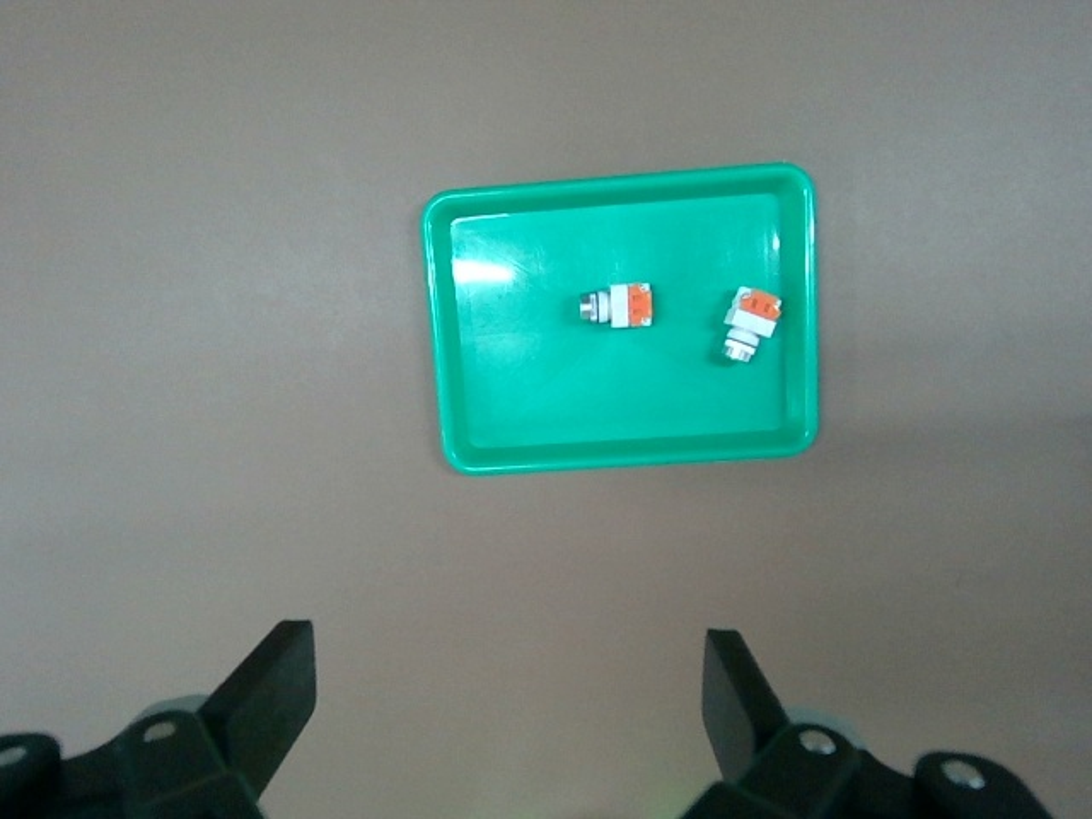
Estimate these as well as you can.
Could a parallel gripper set to 100 millimetres close around the green tray @ <512, 376>? (Y/N)
N
Find the depth of the green tray @ <512, 376>. Write numbers in words.
Six hundred fifteen millimetres
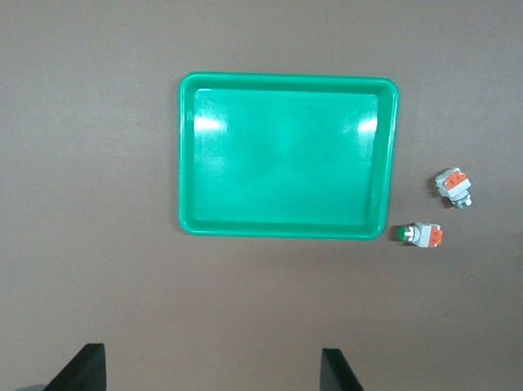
Could a parallel gripper set to 70 millimetres close around the white-grey button @ <419, 235>? (Y/N)
Y
Find the depth of the green tray @ <288, 156>. Write numbers in words.
Five hundred ninety-nine millimetres
